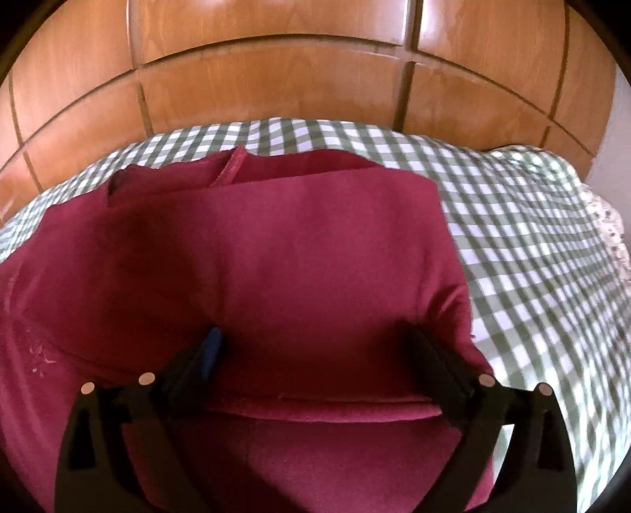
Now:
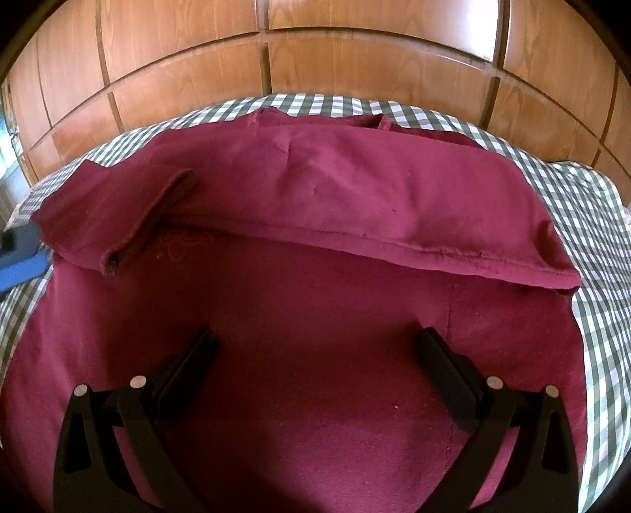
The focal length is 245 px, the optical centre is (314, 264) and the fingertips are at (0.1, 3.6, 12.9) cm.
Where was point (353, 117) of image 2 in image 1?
[213, 156]
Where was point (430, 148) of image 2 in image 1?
[266, 198]
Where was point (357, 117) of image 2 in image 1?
[219, 154]
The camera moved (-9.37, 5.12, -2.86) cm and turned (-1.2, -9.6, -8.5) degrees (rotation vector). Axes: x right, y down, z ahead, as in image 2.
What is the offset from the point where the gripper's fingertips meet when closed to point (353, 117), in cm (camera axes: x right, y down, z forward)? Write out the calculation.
Same point in image 1: (213, 156)
Lens distortion: too large to triangulate
Depth by eye ≈ 24.3 cm
Right of the camera ≈ 4.6 cm
Down from the camera ≈ -17.0 cm
Offset = (right, down, depth) - fingertips = (4.6, -17.0, 24.3) - (0.1, 3.6, 12.9) = (4.5, -20.6, 11.4) cm
If I closed now, would that point be between the fingertips? no
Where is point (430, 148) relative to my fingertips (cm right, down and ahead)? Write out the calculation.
Same point in image 1: (266, 198)
Lens distortion: too large to triangulate
Depth by eye ≈ 16.4 cm
Right of the camera ≈ 9.4 cm
Down from the camera ≈ -9.3 cm
Offset = (right, down, depth) - fingertips = (9.4, -9.3, 16.4) - (0.1, 3.6, 12.9) = (9.3, -12.9, 3.5) cm
If I closed now, would that point be between the fingertips? no
